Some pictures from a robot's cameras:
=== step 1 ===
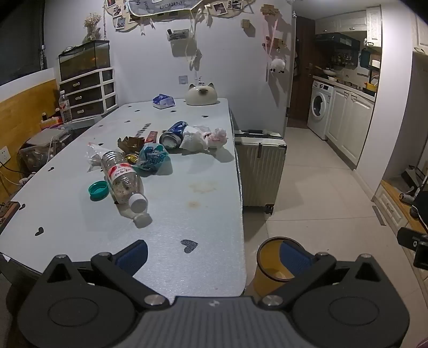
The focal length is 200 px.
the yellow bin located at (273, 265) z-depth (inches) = 40.2
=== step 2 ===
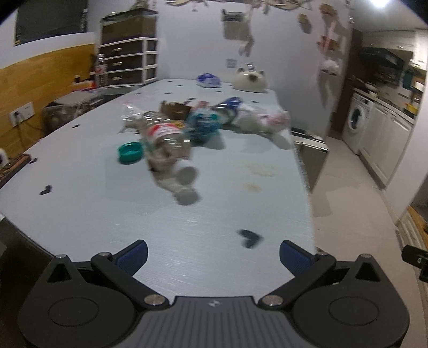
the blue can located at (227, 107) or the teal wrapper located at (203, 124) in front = teal wrapper
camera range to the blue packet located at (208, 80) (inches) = 35.0
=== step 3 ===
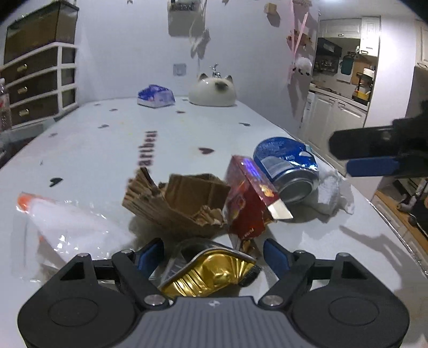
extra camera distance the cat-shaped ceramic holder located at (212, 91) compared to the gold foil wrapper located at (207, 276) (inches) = 19.9
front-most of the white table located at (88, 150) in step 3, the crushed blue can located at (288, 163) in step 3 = crushed blue can
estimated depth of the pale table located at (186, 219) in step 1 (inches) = 13.9
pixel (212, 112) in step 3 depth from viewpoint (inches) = 23.5
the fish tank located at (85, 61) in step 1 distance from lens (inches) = 31.6
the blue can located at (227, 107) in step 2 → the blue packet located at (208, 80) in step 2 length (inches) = 22.2
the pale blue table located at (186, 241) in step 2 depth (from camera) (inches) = 8.8
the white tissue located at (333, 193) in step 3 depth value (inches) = 8.2
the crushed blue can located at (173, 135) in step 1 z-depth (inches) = 21.3
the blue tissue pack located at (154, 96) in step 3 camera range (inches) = 22.7
